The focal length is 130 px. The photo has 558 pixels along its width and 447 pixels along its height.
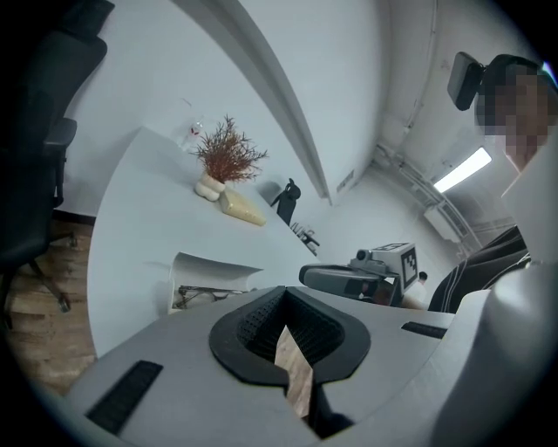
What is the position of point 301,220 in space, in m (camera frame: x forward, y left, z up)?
(2.872, -0.415, 0.052)

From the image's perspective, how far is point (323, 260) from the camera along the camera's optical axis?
121.04 inches

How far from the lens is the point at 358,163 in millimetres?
2318

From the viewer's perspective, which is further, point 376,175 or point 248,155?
point 376,175

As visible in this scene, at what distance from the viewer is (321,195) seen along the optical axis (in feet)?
8.61

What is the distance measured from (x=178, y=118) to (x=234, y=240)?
2.494 feet

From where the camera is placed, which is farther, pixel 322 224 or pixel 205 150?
pixel 322 224

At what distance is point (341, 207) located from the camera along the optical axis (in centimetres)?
313.2

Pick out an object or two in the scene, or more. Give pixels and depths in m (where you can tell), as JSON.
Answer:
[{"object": "glasses", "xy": [205, 292]}, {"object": "white vase", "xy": [209, 187], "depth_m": 0.405}, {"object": "case", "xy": [214, 267], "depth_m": 0.203}, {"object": "beige block", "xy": [242, 207], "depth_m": 0.500}]

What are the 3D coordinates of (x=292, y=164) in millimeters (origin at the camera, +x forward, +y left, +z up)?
(1420, -115, 662)

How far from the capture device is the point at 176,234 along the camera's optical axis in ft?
0.76

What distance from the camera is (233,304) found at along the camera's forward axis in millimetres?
75

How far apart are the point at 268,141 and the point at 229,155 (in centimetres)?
79.7

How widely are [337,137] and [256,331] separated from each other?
175.0cm

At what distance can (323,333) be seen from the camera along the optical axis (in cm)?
6.2

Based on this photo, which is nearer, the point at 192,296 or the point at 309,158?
the point at 192,296

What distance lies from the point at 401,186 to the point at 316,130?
307.9cm

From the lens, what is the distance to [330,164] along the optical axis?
64.87 inches
